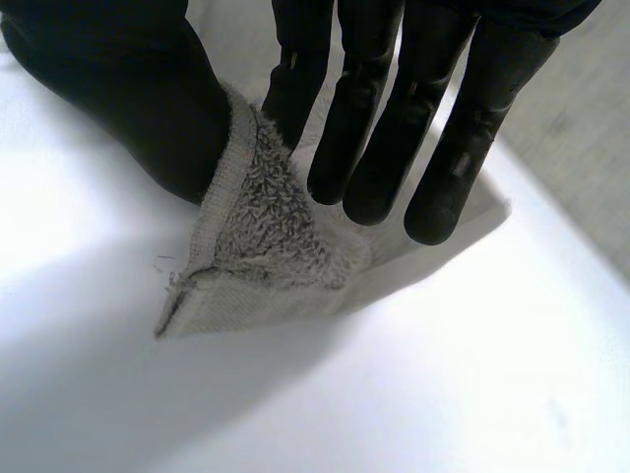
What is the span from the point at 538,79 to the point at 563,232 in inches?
8.73

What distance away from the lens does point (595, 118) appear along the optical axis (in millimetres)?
517

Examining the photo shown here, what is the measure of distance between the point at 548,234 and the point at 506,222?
4.19 inches

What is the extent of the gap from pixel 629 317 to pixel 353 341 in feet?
1.460

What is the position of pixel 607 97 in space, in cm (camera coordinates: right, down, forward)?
(38.9, -17.9, 50.4)

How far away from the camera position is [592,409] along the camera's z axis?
0.284 m

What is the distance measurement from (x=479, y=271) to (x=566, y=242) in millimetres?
265

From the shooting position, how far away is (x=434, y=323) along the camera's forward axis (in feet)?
0.789

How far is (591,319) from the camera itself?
0.385m

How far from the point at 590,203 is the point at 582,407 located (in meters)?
0.366

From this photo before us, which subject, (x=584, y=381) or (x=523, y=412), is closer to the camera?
(x=523, y=412)

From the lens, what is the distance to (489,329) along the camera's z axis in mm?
271

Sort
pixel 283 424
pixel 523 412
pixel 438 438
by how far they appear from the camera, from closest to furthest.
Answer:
pixel 283 424
pixel 438 438
pixel 523 412

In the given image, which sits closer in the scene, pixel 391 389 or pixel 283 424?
pixel 283 424

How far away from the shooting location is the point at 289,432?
6.03 inches

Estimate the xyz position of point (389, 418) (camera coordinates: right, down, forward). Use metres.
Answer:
(0.037, 0.087, 0.182)

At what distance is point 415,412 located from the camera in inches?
7.57

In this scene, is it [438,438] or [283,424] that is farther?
[438,438]

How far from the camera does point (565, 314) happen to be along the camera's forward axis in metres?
0.357

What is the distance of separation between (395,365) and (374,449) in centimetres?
4.6

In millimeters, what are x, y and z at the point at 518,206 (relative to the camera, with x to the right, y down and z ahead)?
(249, -32, 464)

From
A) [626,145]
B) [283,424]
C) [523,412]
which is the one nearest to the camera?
[283,424]

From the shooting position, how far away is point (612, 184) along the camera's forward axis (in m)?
0.518
